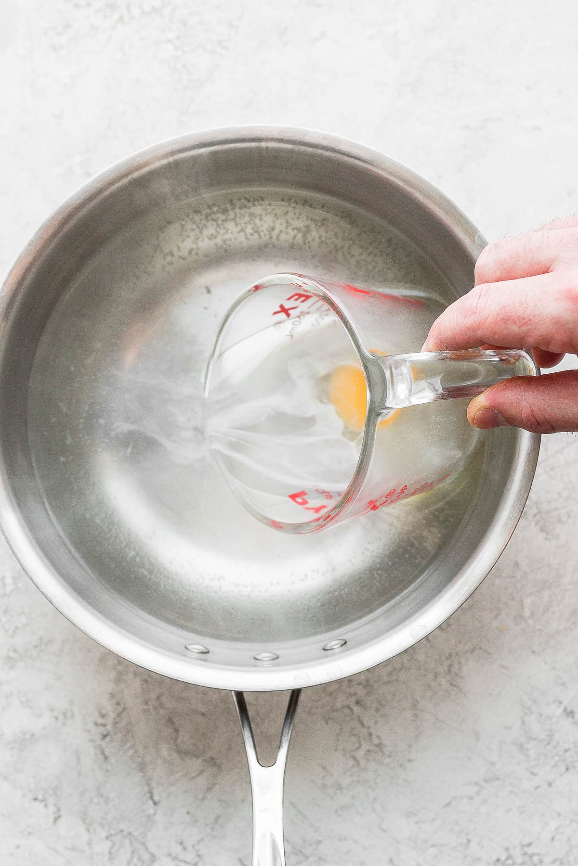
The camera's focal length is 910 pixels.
How far should the jaws open to grab the glass measuring cup at x=340, y=398? No need to be exact.
Answer:
89 mm
Which lies at the greater depth: the glass measuring cup at x=340, y=398 or the measuring cup handle at x=448, y=375?
Answer:
The glass measuring cup
